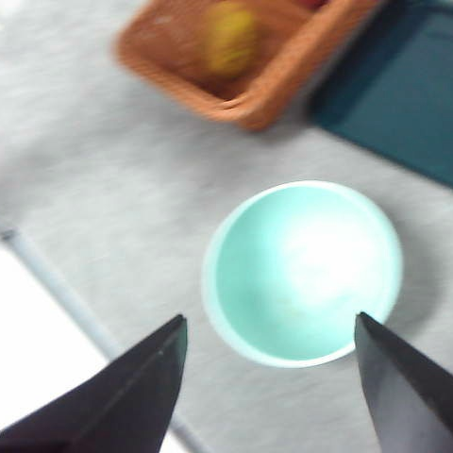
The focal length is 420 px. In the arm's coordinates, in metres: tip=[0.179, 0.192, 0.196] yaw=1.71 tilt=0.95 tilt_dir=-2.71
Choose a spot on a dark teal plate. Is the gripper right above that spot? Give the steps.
Dark teal plate: pixel (448, 89)
Where the gripper would land: (369, 406)
Error right in the image ≈ 0.089 m
Error up in the image ≈ 0.230 m
Image right, in the arm's axes = (cos(yaw), sin(yaw)) = (cos(1.71), sin(1.71)) = (-0.139, 0.990)
Image up, in the arm's axes = (-sin(yaw), cos(yaw)) = (-0.990, -0.139)
Move = error right × image right + error up × image up = 0.089 × (-0.139, 0.990) + 0.230 × (-0.990, -0.139) = (-0.240, 0.056) m
Target = tip + move = (0.179, 0.192) + (-0.240, 0.056) = (-0.061, 0.248) m
Distance to move = √((-0.240)² + 0.056²) = 0.246 m
Lined up (within 0.02 m)? 0.246 ≥ 0.02, so no
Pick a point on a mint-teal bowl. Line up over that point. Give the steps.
Mint-teal bowl: pixel (306, 257)
Where the gripper would land: (369, 406)
Error right in the image ≈ -0.035 m
Error up in the image ≈ 0.104 m
Image right, in the arm's axes = (cos(yaw), sin(yaw)) = (cos(1.71), sin(1.71)) = (-0.139, 0.990)
Image up, in the arm's axes = (-sin(yaw), cos(yaw)) = (-0.990, -0.139)
Move = error right × image right + error up × image up = -0.035 × (-0.139, 0.990) + 0.104 × (-0.990, -0.139) = (-0.098, -0.049) m
Target = tip + move = (0.179, 0.192) + (-0.098, -0.049) = (0.081, 0.143) m
Distance to move = √((-0.098)² + (-0.049)²) = 0.110 m
Lined up already (within 0.02 m)? 0.110 ≥ 0.02, so no
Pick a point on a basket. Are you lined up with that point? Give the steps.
Basket: pixel (158, 46)
Where the gripper would land: (369, 406)
Error right in the image ≈ -0.165 m
Error up in the image ≈ 0.333 m
Image right, in the arm's axes = (cos(yaw), sin(yaw)) = (cos(1.71), sin(1.71)) = (-0.139, 0.990)
Image up, in the arm's axes = (-sin(yaw), cos(yaw)) = (-0.990, -0.139)
Move = error right × image right + error up × image up = -0.165 × (-0.139, 0.990) + 0.333 × (-0.990, -0.139) = (-0.307, -0.210) m
Target = tip + move = (0.179, 0.192) + (-0.307, -0.210) = (-0.128, -0.018) m
Distance to move = √((-0.307)² + (-0.210)²) = 0.372 m
Lined up (within 0.02 m)? 0.372 ≥ 0.02, so no
